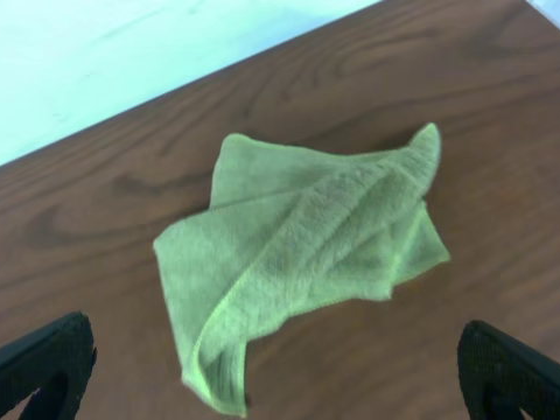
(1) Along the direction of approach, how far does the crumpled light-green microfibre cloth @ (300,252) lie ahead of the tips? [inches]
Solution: 4.4
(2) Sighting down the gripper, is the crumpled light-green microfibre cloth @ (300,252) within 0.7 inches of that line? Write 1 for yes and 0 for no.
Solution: 0
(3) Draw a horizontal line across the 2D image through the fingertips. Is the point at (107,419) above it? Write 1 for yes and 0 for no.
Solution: 0
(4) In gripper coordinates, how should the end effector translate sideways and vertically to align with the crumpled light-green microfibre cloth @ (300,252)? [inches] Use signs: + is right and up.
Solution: [0.6, -1.6]
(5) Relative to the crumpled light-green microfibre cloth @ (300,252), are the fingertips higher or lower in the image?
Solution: lower
